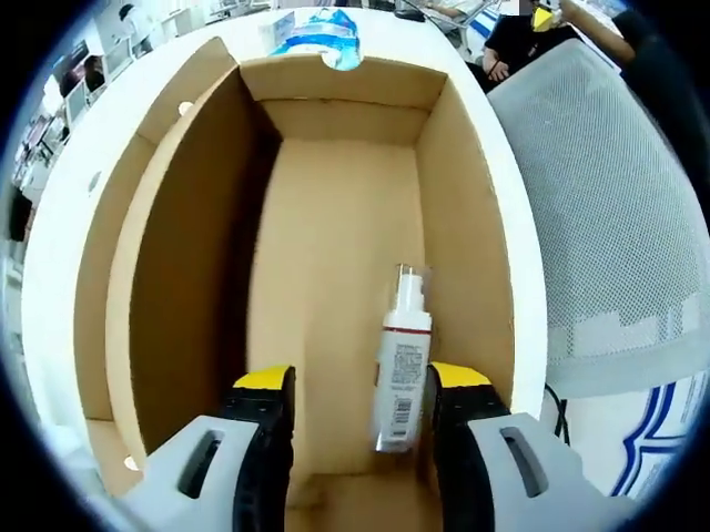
Comparing how far the spot at [499, 269] and the spot at [200, 345] are from the camera, the farther is the spot at [200, 345].
Comparing how far the spot at [418, 242] and the spot at [457, 229] are from the camera, the farther is the spot at [418, 242].
Comparing how far the spot at [388, 458] and the spot at [307, 112] are from the camera, the farther is the spot at [307, 112].
